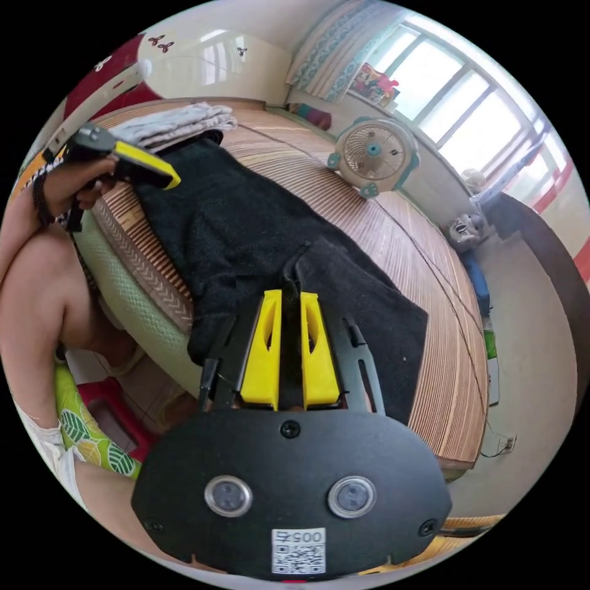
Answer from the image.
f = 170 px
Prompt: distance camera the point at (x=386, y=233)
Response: 48.6 centimetres

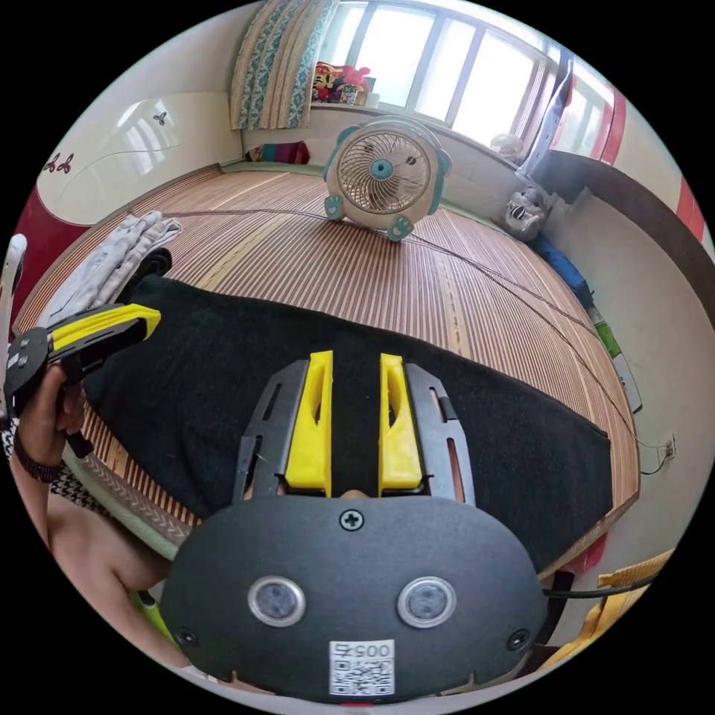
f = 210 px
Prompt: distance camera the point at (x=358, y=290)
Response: 34.1 centimetres

